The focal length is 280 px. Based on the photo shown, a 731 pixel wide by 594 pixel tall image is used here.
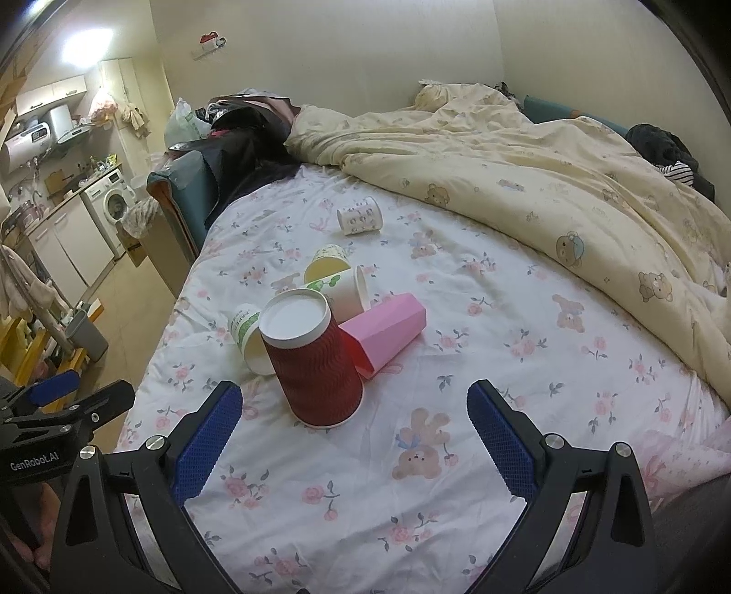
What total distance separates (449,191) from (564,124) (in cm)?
58.8

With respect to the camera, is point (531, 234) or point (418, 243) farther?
point (418, 243)

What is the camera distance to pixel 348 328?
0.283 m

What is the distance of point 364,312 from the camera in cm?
30.9

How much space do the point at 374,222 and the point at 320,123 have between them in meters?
0.809

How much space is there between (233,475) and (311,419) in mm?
105

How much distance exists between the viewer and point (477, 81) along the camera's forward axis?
3.661 feet

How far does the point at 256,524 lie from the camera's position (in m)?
0.185

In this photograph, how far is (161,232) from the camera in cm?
75.3

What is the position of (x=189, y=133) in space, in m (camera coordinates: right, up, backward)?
(-0.702, 0.729, -0.887)

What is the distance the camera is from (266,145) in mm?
1011

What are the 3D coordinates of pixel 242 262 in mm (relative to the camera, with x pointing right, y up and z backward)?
(-211, 78, -499)

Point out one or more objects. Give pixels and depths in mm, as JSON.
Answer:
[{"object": "red ribbed paper cup", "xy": [315, 361], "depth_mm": 215}, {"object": "cream duvet", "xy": [526, 192], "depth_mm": 405}, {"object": "bed", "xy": [411, 503], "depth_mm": 191}, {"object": "pink cup", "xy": [389, 334], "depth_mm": 285}]

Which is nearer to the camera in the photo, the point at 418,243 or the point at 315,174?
the point at 418,243

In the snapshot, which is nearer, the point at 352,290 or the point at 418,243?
the point at 352,290

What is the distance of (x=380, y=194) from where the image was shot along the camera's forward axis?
635 mm

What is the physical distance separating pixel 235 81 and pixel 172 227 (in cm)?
125.4

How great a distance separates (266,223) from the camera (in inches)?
23.25
